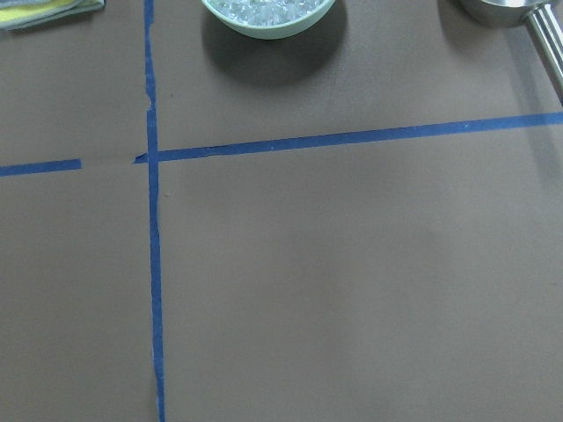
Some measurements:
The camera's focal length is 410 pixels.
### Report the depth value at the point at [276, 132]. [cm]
37.0 centimetres.

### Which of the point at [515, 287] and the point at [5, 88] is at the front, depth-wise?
The point at [515, 287].

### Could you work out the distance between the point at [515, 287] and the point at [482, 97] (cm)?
16.4 centimetres.

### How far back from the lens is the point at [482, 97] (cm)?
35.2 centimetres.

